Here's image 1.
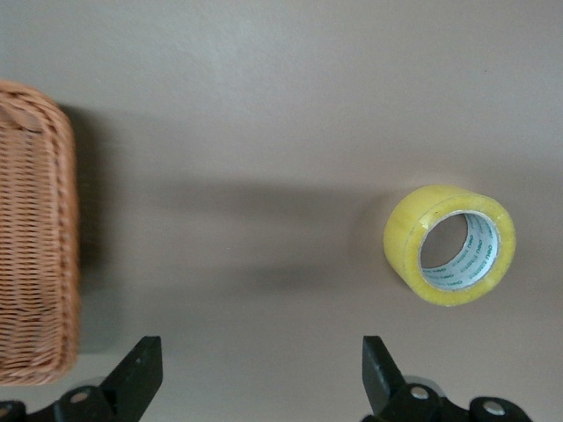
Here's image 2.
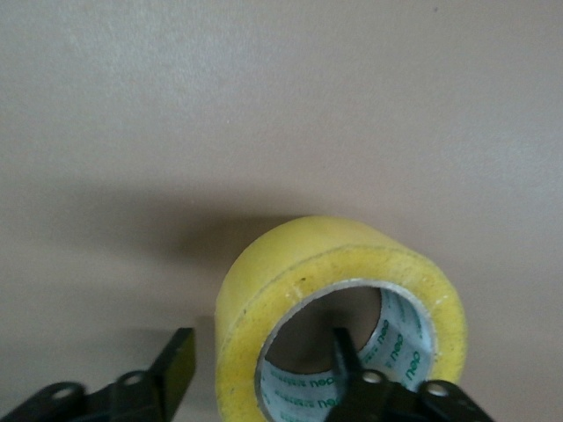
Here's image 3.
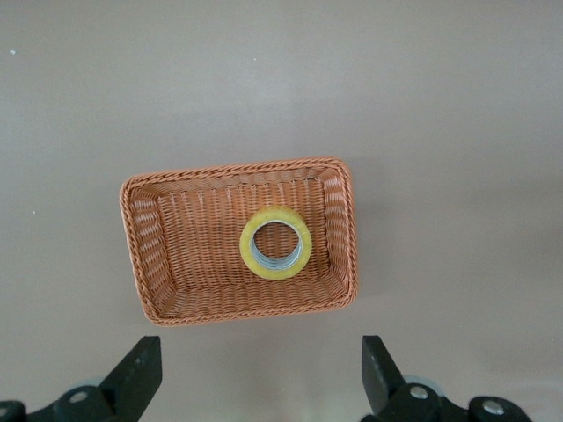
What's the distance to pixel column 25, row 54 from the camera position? 20.0 inches
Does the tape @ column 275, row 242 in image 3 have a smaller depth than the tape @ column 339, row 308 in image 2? no
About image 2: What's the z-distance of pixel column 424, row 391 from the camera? 4.1 inches
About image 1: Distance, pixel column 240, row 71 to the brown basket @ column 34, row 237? 9.4 inches
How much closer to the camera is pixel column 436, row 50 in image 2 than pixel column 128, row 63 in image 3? 13.9 inches
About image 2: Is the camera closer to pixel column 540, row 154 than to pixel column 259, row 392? no
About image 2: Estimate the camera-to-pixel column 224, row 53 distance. 5.7 inches
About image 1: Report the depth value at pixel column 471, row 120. 12.8 inches
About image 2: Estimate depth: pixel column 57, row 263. 5.8 inches
